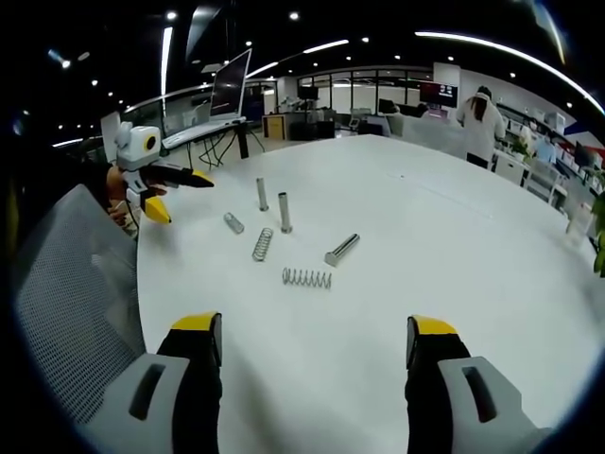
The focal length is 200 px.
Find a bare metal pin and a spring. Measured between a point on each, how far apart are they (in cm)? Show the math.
Bare metal pin: at (333, 257), depth: about 22.3 cm
Spring: at (307, 278), depth: about 21.3 cm
Offset across the image: about 3.6 cm
Depth offset = 22.3 - 21.3 = 1.0 cm
Straight-line distance = sqrt(offset across the image^2 + depth offset^2) = sqrt(3.6^2 + 1.0^2) = 3.7 cm
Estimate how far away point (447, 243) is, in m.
0.24
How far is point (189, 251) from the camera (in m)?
0.26
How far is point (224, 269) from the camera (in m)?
0.23
